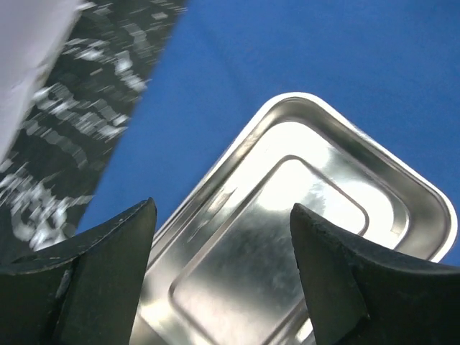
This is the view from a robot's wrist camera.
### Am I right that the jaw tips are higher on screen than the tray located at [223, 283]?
yes

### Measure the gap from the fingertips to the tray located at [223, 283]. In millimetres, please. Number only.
120

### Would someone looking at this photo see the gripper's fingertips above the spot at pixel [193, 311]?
yes

